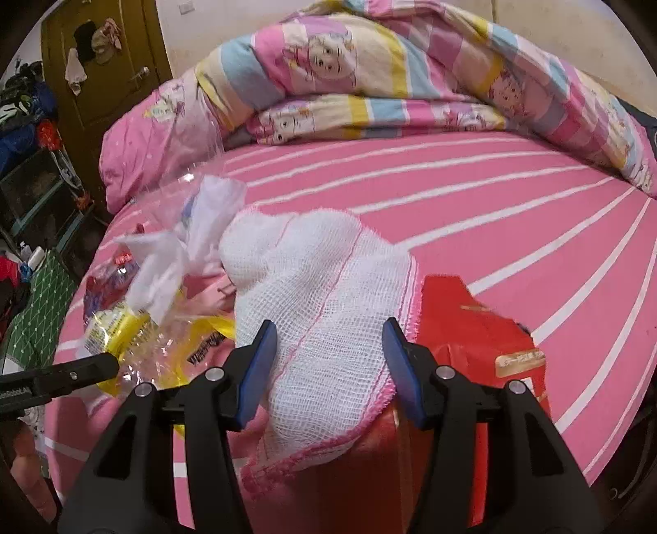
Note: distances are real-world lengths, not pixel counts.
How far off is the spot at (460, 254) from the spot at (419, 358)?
about 15.0cm
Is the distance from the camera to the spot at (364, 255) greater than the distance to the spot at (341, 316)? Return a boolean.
true
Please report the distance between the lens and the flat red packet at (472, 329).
about 11.5cm
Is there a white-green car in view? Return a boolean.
false
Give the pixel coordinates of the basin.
no basin in view
